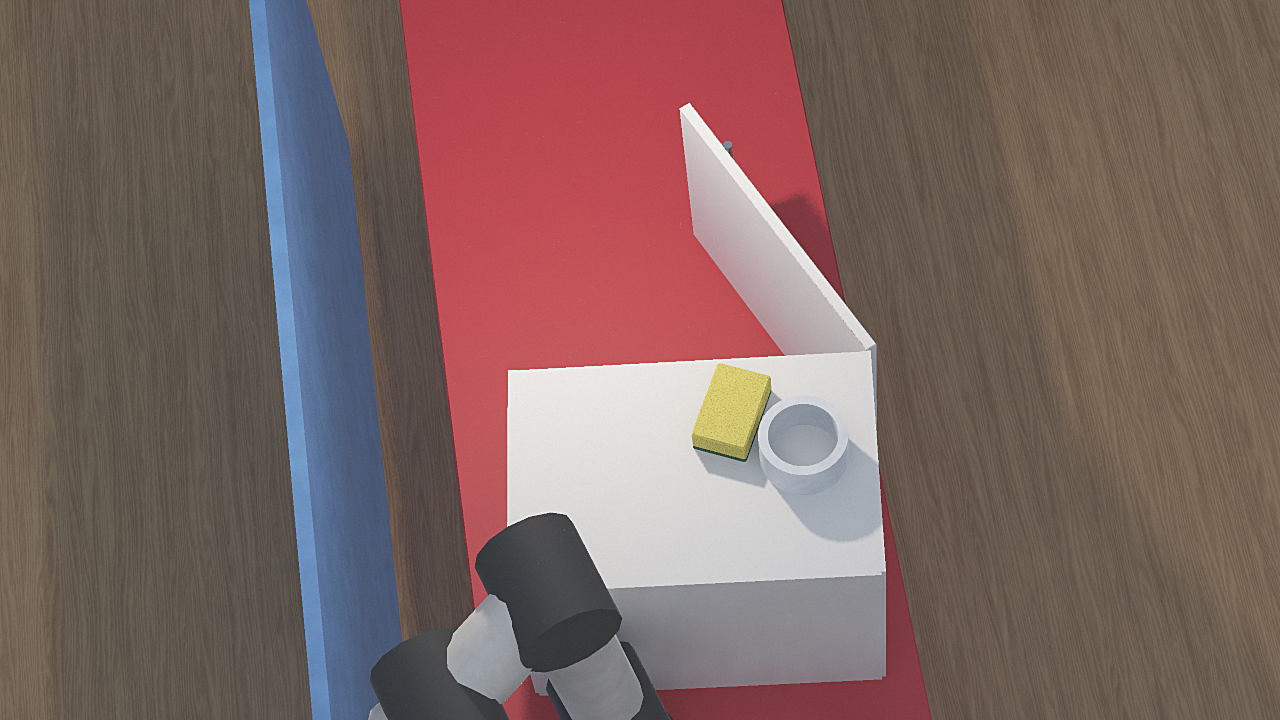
viewer distance to the sponge located at (731, 412):
3.0 m.
estimated depth of the surface at (870, 494):
3.0 m.
depth at the surface at (690, 319):
3.5 m.
